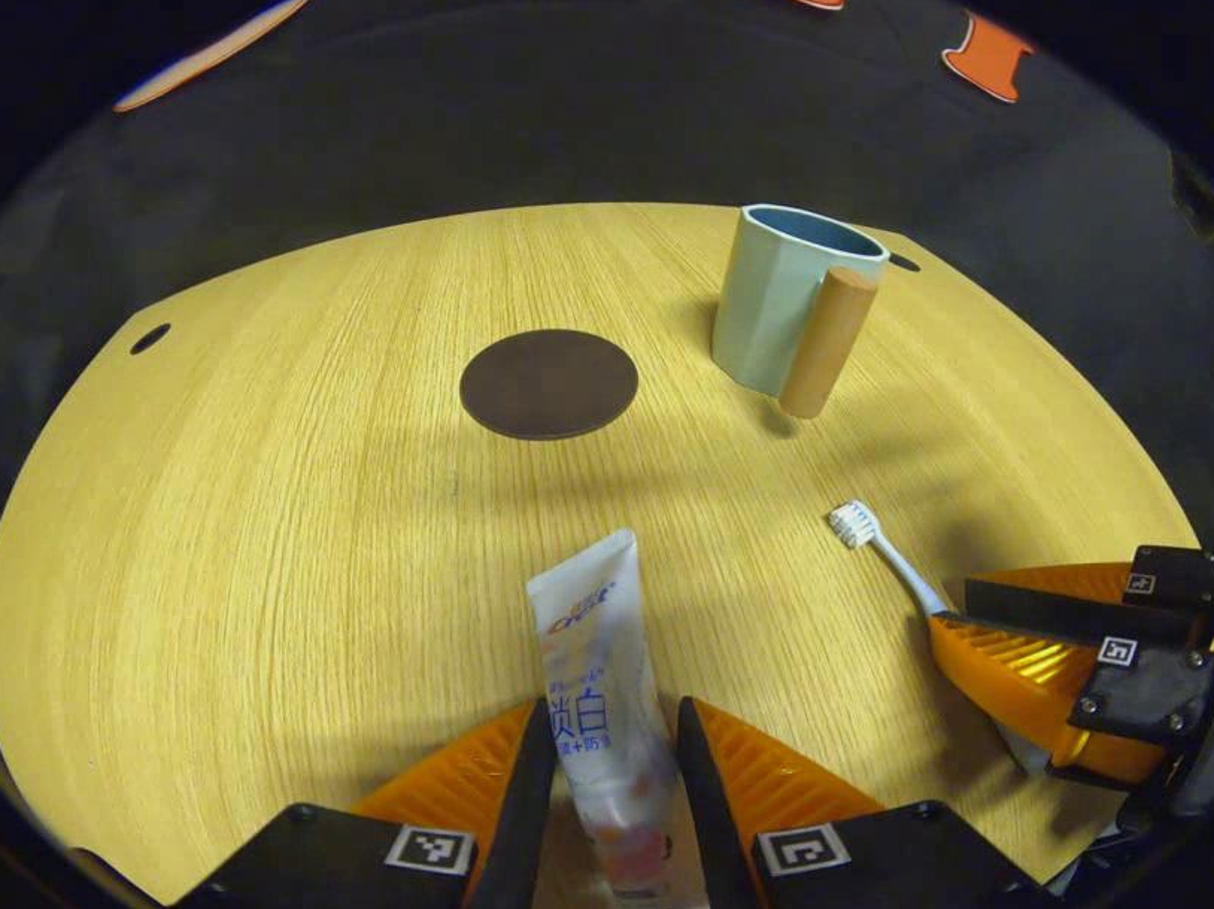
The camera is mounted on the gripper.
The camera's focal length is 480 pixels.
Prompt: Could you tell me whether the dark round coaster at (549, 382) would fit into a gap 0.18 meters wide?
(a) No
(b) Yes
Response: (b) Yes

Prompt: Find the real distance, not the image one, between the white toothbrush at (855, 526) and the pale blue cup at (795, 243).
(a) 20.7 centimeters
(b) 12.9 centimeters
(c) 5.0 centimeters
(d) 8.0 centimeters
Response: (b) 12.9 centimeters

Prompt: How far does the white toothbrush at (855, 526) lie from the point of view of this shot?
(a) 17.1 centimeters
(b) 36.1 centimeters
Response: (a) 17.1 centimeters

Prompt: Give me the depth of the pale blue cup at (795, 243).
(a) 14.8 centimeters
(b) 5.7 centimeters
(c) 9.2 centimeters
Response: (a) 14.8 centimeters

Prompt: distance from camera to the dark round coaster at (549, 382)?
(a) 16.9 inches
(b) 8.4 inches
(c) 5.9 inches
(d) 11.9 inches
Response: (b) 8.4 inches

